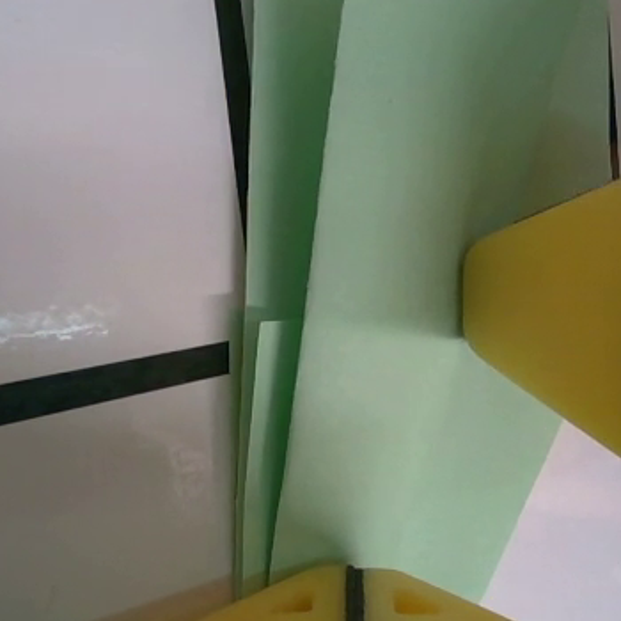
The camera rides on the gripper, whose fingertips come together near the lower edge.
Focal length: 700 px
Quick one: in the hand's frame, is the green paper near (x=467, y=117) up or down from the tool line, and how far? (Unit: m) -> up: 0.055 metres
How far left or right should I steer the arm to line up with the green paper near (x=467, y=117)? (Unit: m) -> right: 0.018 metres
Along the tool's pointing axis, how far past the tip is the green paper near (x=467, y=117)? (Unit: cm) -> 4.8 centimetres
